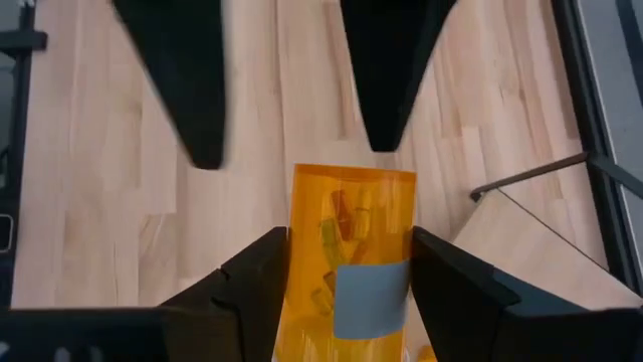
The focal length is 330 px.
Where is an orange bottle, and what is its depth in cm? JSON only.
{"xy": [352, 255], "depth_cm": 8.6}
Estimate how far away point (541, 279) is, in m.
0.349
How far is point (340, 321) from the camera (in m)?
0.087
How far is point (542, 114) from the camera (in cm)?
43.0
